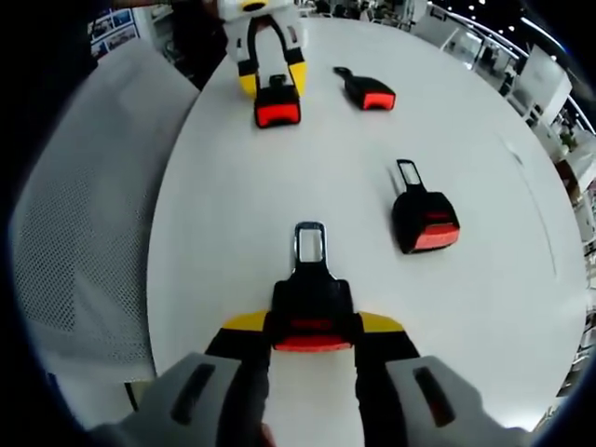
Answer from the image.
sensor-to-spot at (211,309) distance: 12.8 centimetres
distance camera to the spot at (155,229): 15.5 centimetres
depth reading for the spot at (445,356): 10.5 centimetres
